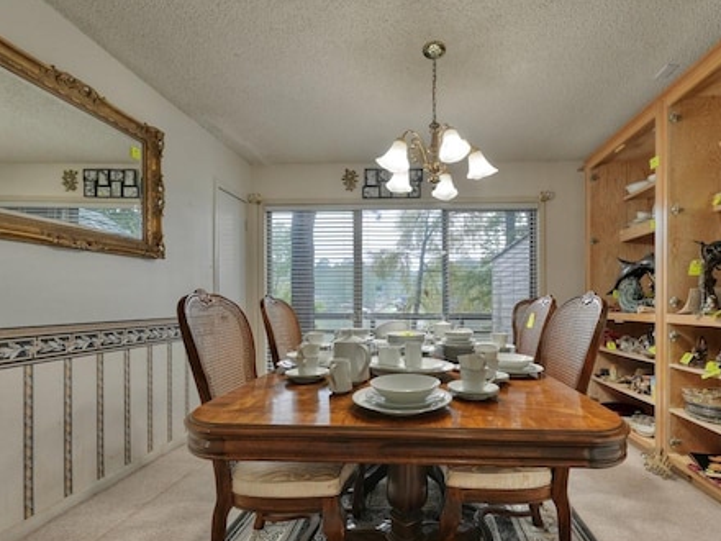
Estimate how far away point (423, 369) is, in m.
1.346
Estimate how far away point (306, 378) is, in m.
1.331
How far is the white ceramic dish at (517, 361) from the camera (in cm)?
145.2
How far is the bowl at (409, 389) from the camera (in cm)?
96.2
